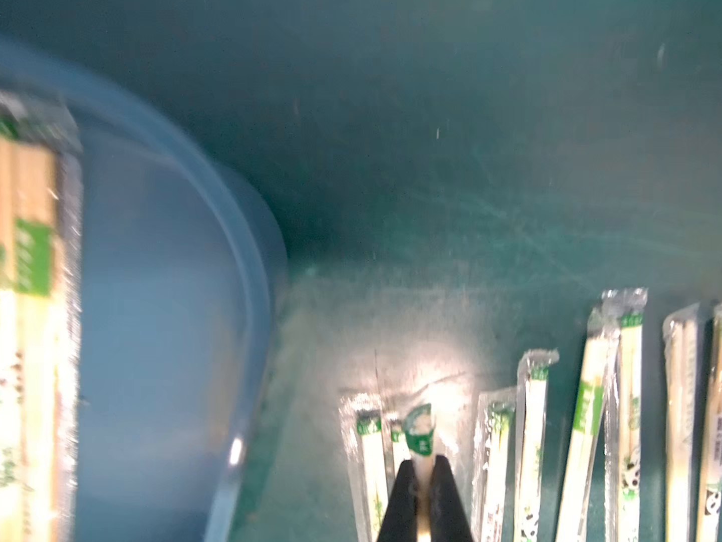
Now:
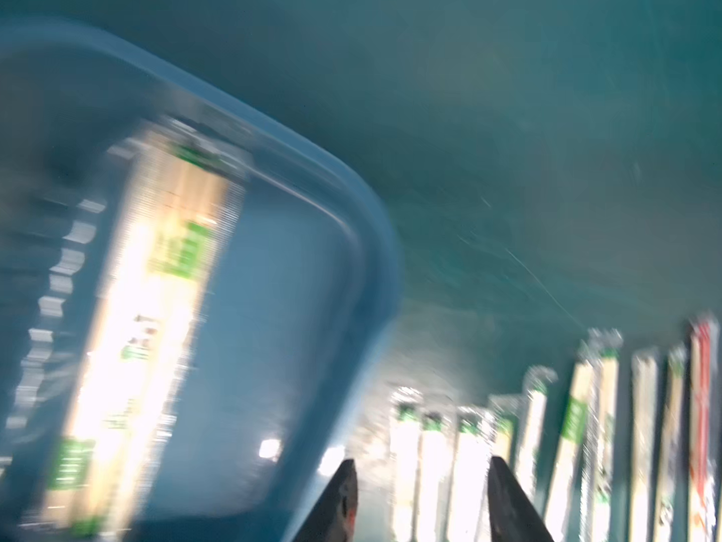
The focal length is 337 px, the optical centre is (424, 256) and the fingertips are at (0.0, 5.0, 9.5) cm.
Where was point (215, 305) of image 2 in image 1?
[89, 323]
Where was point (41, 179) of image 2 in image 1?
out of view
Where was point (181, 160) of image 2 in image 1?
out of view
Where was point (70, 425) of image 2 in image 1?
out of view
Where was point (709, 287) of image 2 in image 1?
out of view
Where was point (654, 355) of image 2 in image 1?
[694, 314]
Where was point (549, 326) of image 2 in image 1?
[545, 293]
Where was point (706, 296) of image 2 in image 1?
out of view
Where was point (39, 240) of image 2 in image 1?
out of view
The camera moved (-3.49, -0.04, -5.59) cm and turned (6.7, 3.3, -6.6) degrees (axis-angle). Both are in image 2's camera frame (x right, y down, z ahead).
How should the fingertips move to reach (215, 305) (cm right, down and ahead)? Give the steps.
Same point in image 1: (89, 323)
Lens distortion: small
With the camera's turn undone = (89, 323) rotated by (-6.7, -3.3, 6.6) degrees = (30, 326)
Disparity in x = 30 - 215 = -185 px
Pixels from centre = 30 - 424 = -394 px
Depth = (focal length * move right - pixels from centre * move ahead) / disparity = (337 * (-3.49) - (-394) * (-5.59)) / (-185) = (-1176.13 - 2202.46) / (-185) = -3378.59 / (-185) = 18.3 cm
Right of the camera ≈ -11.3 cm
Down from the camera ≈ 2.5 cm
From the fingertips = (right, down, depth) - fingertips = (-11.3, 2.5, 18.3) - (0.0, 5.0, 9.5) = (-11.3, -2.5, 8.8) cm
Between the fingers? no
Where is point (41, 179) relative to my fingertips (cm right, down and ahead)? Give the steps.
Same point in image 1: out of view, so can't triangulate
Depth ≈ 15.8 cm
Right of the camera ≈ -18.0 cm
Down from the camera ≈ -3.4 cm
From the fingertips = (right, down, depth) - fingertips = (-18.0, -3.4, 15.8) - (0.0, 5.0, 9.5) = (-18.0, -8.4, 6.3) cm
Between the fingers? no
